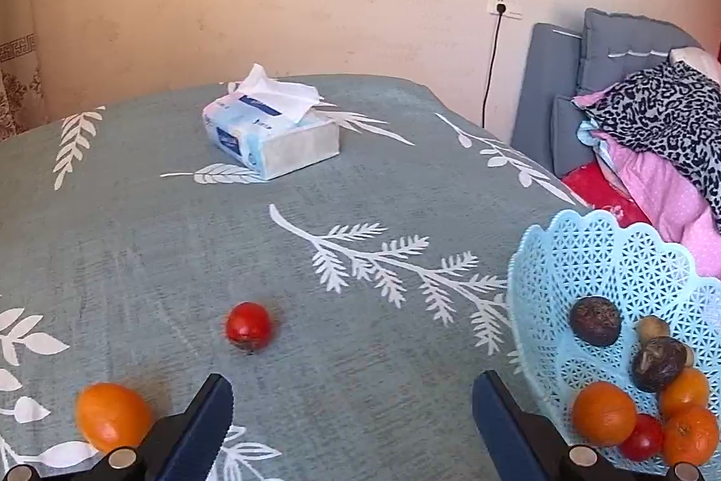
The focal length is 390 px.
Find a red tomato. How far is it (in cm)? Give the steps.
Location: (248, 326)
Edge pixels: (242, 349), (256, 303)
Span in pixels = √((256 - 242)² + (349 - 303)²) = 48 px
Real span ≈ 2.7 cm
Distance from the camera = focal length · real span / span in pixels = 390 · 2.7 / 48 = 21.9 cm
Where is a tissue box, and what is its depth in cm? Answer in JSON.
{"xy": [271, 131], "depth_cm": 32.5}
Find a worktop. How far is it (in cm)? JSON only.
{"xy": [165, 249], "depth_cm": 27.4}
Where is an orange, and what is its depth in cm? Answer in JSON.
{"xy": [112, 415], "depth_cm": 15.1}
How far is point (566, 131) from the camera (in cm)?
127.5
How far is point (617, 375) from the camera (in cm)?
21.1
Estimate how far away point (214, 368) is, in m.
0.21
